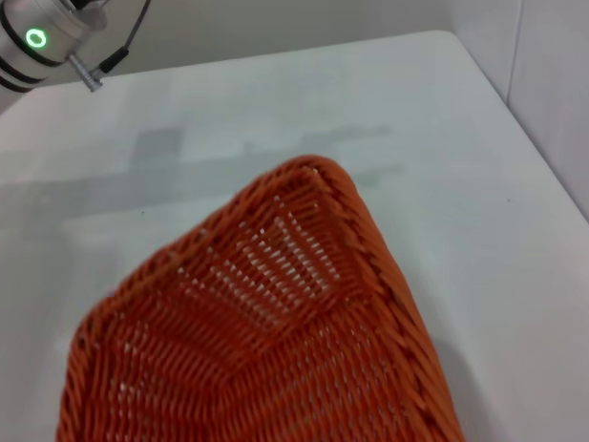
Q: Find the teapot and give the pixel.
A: No teapot in this image
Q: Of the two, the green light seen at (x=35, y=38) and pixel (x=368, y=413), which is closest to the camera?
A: pixel (x=368, y=413)
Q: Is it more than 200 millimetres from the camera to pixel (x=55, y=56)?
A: Yes
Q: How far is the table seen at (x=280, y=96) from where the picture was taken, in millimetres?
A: 683
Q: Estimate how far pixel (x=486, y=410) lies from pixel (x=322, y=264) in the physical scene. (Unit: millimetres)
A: 142
